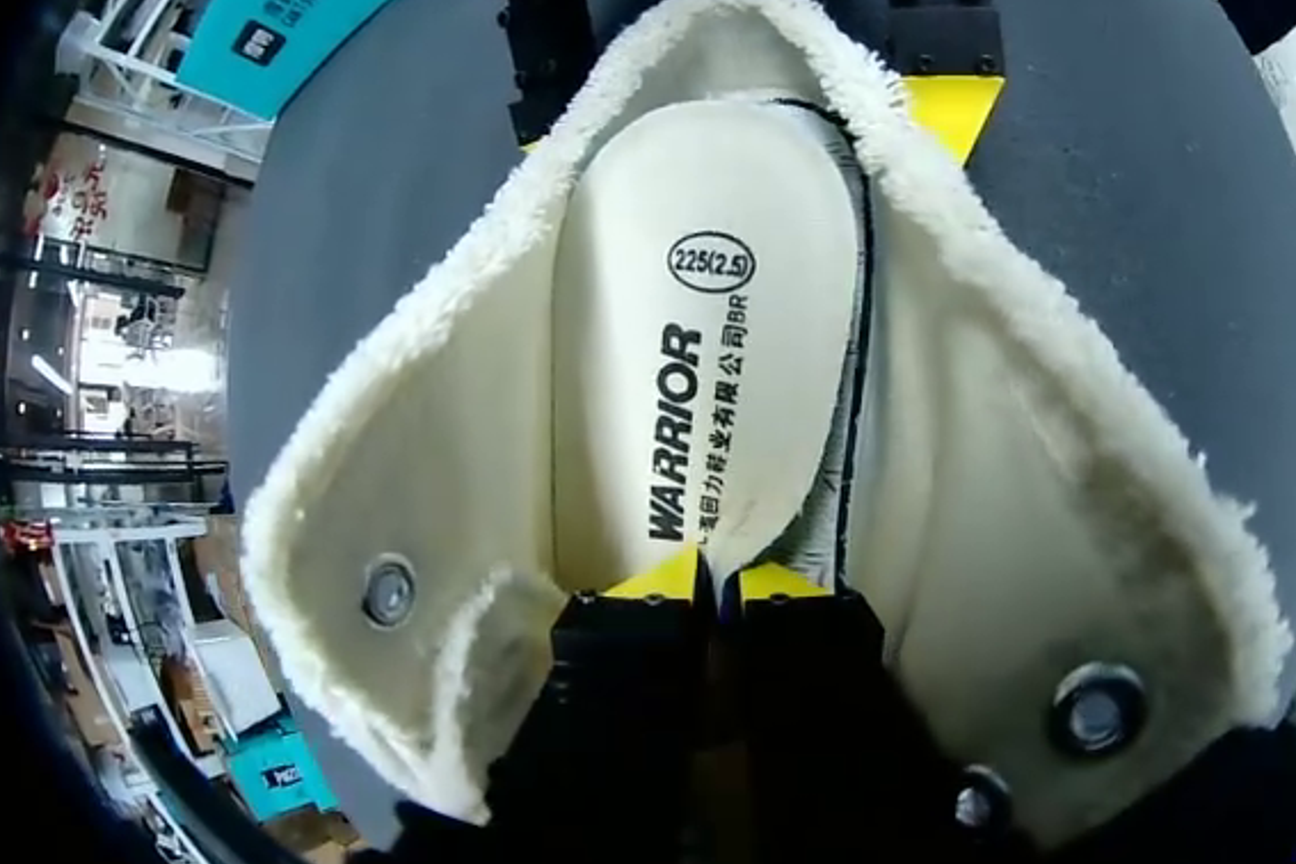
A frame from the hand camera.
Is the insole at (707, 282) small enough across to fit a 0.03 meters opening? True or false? false
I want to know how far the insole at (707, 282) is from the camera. ~8.7 centimeters
